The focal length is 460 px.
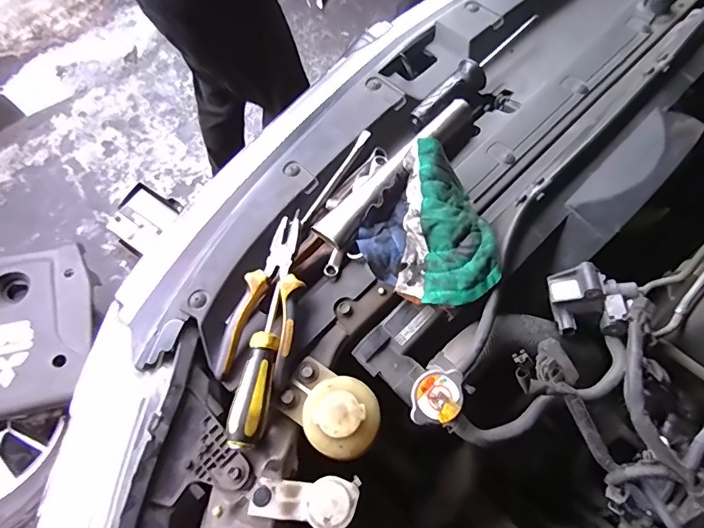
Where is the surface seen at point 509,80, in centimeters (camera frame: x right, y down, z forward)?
(21.6, -25.0, 61.3)

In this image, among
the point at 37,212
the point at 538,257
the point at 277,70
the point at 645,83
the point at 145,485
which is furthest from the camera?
the point at 37,212

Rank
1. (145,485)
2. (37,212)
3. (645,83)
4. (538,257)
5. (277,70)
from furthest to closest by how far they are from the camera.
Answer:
(37,212)
(277,70)
(645,83)
(538,257)
(145,485)

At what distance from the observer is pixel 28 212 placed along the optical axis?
68.25 inches

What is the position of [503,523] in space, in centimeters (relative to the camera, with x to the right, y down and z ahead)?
(18.4, 31.5, 54.5)

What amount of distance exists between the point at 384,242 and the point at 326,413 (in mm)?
177

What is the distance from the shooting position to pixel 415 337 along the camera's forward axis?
0.447m

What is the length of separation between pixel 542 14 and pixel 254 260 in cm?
53.9

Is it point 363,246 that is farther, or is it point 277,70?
point 277,70

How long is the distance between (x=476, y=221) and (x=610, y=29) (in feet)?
1.263

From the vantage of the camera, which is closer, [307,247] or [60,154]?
[307,247]

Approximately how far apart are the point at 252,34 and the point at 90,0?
63.31 inches

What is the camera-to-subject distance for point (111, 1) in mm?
2186

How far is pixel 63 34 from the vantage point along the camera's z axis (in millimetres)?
2127

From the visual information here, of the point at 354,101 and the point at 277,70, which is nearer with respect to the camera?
the point at 354,101

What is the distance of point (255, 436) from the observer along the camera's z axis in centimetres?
41.8

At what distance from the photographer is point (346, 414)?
0.411m

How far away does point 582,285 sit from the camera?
0.443 m

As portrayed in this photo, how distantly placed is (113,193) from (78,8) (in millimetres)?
1023

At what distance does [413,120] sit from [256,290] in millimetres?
295

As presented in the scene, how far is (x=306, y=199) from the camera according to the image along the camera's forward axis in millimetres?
532

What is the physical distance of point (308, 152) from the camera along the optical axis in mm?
558

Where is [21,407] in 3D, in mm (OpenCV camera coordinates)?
(-814, 355, 1178)
